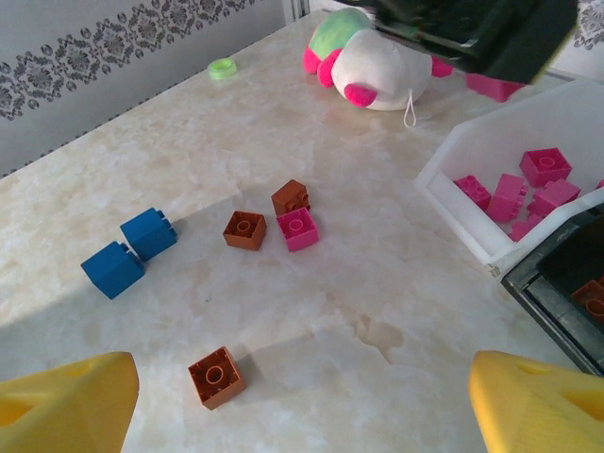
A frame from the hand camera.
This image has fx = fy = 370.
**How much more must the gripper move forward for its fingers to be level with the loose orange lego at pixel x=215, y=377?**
13.6 cm

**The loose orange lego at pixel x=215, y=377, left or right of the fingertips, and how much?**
6.6 cm left

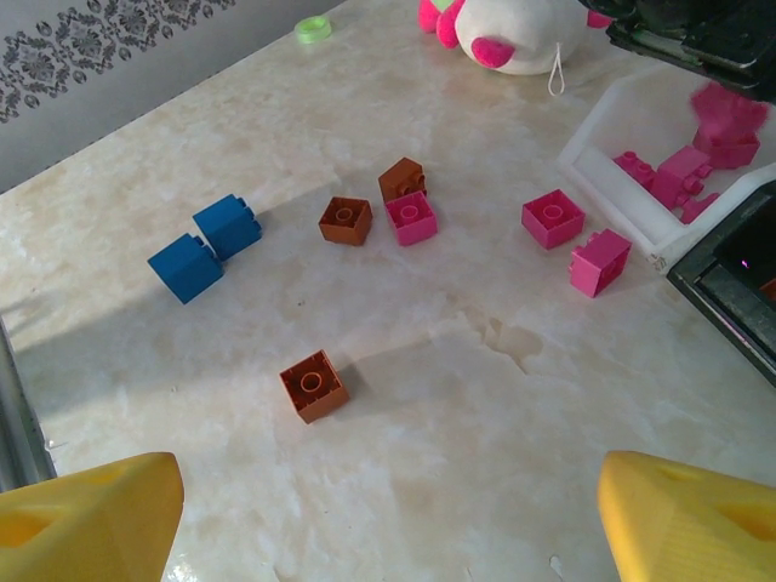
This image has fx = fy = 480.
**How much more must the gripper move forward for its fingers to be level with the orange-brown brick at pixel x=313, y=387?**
18.0 cm

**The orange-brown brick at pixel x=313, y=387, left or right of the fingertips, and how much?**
4.7 cm left

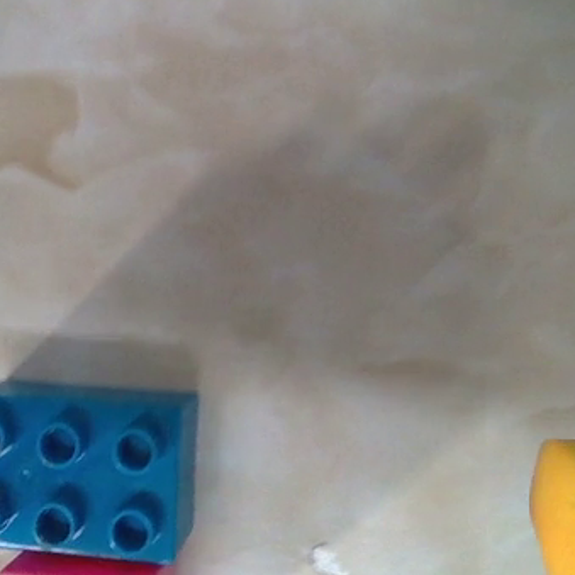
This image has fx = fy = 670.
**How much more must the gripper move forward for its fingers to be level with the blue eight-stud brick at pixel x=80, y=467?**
3.3 cm

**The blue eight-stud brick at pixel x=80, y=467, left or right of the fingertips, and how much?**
3.7 cm left

